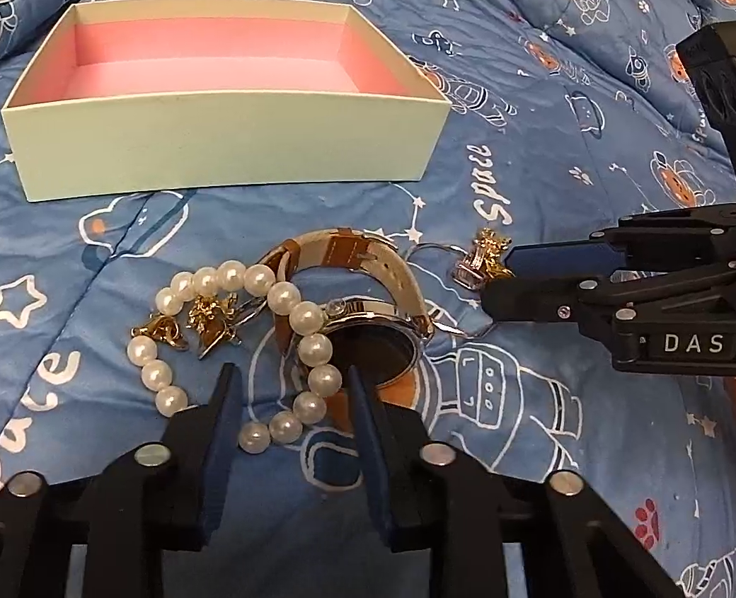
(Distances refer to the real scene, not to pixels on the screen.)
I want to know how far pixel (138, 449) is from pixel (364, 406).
around 52mm

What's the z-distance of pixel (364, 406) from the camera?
around 102mm

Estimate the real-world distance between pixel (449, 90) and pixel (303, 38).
around 121mm

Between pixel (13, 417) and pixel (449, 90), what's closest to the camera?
pixel (13, 417)

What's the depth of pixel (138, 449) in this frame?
around 73mm

